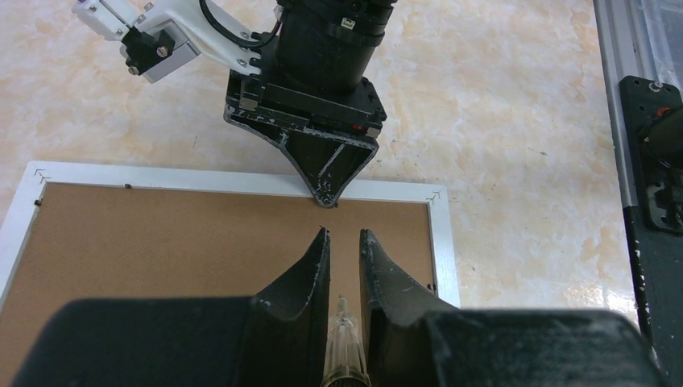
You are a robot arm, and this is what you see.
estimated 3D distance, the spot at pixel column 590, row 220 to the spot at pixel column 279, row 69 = 0.33 m
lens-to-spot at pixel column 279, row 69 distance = 0.20 m
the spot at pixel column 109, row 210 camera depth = 0.29 m
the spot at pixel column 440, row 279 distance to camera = 0.30 m
